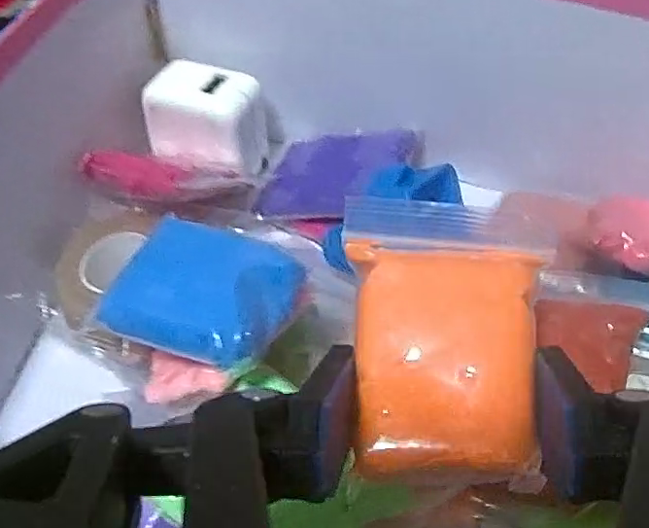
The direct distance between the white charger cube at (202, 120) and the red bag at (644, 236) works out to 16.2 cm.
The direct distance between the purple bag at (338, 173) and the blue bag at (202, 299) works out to 9.2 cm.
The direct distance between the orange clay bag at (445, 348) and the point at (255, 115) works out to 16.6 cm.
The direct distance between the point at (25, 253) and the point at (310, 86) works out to 12.4 cm.
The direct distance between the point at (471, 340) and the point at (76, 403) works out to 16.3 cm.
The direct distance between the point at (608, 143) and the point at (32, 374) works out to 22.4 cm.
